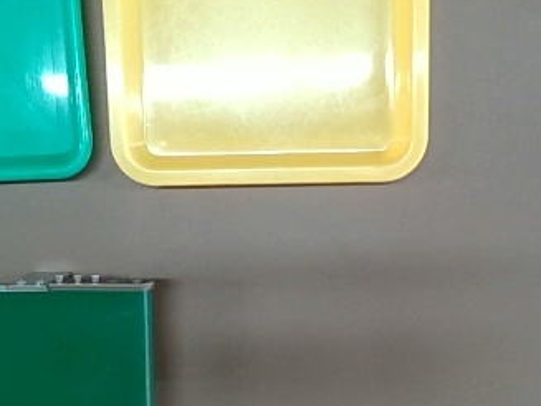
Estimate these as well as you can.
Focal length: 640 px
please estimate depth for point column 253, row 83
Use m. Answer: 0.561
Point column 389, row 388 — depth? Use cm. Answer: 57.7
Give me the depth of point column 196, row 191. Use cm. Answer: 56.7
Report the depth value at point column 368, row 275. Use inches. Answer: 22.5
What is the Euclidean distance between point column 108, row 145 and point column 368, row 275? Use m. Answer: 0.256
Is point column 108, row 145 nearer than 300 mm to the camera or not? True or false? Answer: False.
